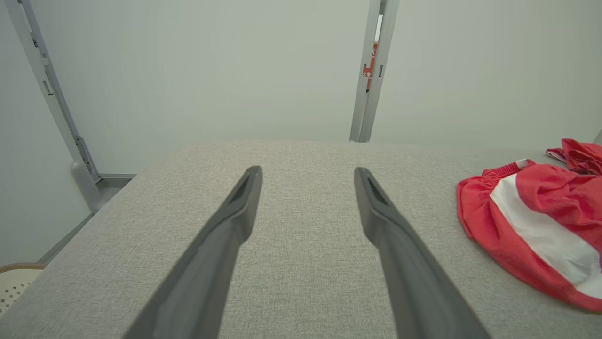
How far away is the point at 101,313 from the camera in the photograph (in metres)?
0.19

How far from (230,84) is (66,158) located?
0.49 metres

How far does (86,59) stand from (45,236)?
51.9 centimetres

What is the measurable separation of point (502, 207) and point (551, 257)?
6.5 centimetres

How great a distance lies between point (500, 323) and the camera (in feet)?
0.63

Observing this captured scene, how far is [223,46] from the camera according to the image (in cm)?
67.4

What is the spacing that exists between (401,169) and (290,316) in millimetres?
300

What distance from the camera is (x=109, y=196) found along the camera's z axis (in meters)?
0.84

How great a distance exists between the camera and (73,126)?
769mm

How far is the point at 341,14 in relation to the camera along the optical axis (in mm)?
641

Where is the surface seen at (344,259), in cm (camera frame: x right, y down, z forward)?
(4.7, 10.3, 24.1)

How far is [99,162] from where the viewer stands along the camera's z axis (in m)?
0.84

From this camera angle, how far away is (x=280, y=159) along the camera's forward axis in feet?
1.37

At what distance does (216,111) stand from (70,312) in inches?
25.99

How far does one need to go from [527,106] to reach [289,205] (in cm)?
99.2

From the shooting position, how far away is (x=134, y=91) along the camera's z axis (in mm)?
727

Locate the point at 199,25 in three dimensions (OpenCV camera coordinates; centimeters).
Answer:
(-28.9, -39.1, 64.4)

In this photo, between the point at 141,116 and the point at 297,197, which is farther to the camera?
the point at 141,116

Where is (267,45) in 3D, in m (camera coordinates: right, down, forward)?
(-0.098, -0.346, 0.677)

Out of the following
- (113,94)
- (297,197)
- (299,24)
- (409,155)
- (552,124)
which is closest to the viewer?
(297,197)

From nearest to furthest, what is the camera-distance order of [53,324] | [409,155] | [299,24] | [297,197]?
[53,324], [297,197], [409,155], [299,24]

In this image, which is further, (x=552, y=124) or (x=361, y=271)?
(x=552, y=124)

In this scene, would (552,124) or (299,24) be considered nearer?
(299,24)
